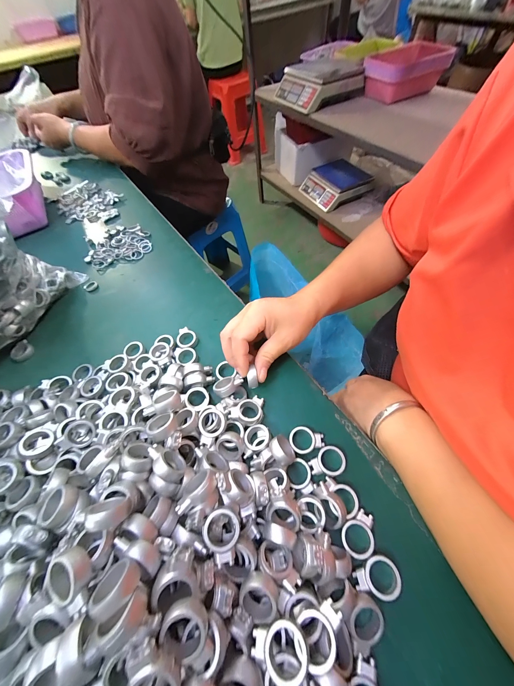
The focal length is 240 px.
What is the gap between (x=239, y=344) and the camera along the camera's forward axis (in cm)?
24.6

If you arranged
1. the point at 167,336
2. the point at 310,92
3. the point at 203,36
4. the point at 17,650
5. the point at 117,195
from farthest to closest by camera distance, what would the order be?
the point at 203,36
the point at 310,92
the point at 117,195
the point at 167,336
the point at 17,650

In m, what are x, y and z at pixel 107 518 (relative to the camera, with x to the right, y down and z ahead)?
(-0.098, 0.115, 0.158)

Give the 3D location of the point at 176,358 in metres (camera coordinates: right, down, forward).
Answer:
(-0.102, 0.020, 0.307)

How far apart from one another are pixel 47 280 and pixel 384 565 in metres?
0.547

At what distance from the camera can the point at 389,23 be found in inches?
55.37

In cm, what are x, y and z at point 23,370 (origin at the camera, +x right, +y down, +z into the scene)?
(-32.8, 3.8, 33.9)

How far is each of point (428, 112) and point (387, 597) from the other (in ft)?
4.866

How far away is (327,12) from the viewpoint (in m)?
1.542

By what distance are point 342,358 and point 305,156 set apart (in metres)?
1.217

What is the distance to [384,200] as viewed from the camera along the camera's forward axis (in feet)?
3.919

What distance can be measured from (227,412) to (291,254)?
129.6cm

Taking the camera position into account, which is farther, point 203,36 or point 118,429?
point 203,36

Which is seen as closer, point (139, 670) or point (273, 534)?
point (139, 670)

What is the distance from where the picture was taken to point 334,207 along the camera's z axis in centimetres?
121.4

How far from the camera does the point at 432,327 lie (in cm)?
20.4

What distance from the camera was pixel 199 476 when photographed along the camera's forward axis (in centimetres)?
19.6

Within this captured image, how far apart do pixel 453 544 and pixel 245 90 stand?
2.193m

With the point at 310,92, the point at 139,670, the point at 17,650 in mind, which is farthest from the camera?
the point at 310,92

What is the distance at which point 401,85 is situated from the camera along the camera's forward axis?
2.948 feet

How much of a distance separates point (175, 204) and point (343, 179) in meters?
0.868

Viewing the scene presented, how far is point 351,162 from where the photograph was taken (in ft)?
4.234

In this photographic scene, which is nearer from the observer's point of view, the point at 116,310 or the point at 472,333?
the point at 472,333
